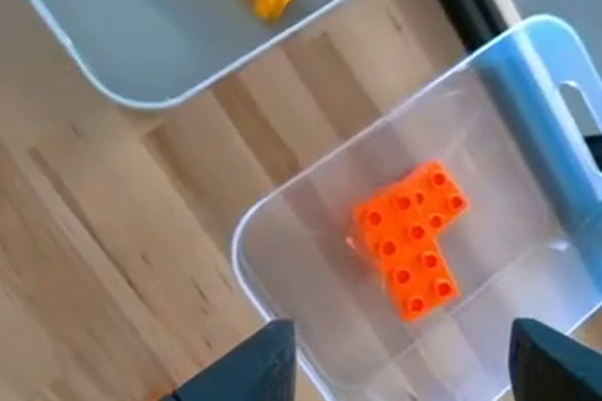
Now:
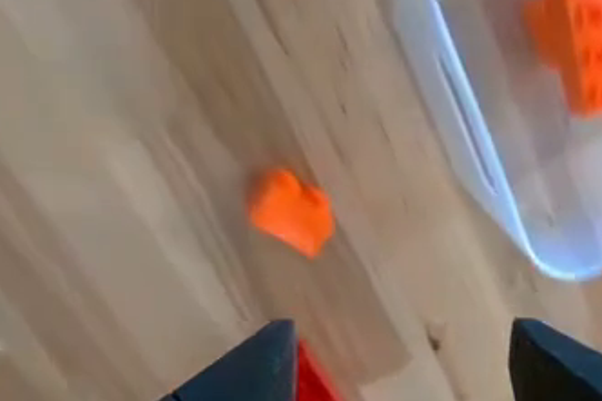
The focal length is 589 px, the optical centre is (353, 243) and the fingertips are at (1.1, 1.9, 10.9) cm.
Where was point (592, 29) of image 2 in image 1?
[390, 257]
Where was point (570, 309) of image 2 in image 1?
out of view
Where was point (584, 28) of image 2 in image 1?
[384, 256]
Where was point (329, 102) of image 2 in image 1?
[195, 341]
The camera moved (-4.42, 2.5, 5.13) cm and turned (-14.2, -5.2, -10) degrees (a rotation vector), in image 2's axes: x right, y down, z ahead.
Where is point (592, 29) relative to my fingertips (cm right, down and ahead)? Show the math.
In image 1: (390, 257)
Lens distortion: small
Corrected for the turn = (390, 257) rotated by (14.2, 5.2, 10) degrees = (456, 120)
Disparity in x = 456 − 592 = -136 px
Pixels from centre = 456 − 353 = 103 px
Depth = (focal length × move right − pixels from centre × move ahead) / disparity = (589 × (-4.42) − 103 × 5.13) / (-136) = (-2603.38 − 528.39) / (-136) = -3131.77 / (-136) = 23.0 cm
Right of the camera = (x − centre x) × depth / focal length = (592 − 353) × 23.0 / 589 = 9.3 cm
Down from the camera = (y − centre y) × depth / focal length = (29 − 243) × 23.0 / 589 = -8.4 cm
From the fingertips = (right, down, depth) − fingertips = (9.3, -8.4, 23.0) − (1.1, 1.9, 10.9) = (8.2, -10.3, 12.1) cm
If I closed now, would that point be between the fingertips? no
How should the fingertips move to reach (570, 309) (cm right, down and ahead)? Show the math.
In image 1: out of view, so can't triangulate
Estimated depth ≈ 33.1 cm
Right of the camera = (x − centre x) × depth / focal length = (570 − 353) × 33.1 / 589 = 12.2 cm
Down from the camera = (y − centre y) × depth / focal length = (309 − 243) × 33.1 / 589 = 3.7 cm
From the fingertips = (right, down, depth) − fingertips = (12.2, 3.7, 33.1) − (1.1, 1.9, 10.9) = (11.1, 1.8, 22.2) cm
If I closed now, would that point be between the fingertips? no
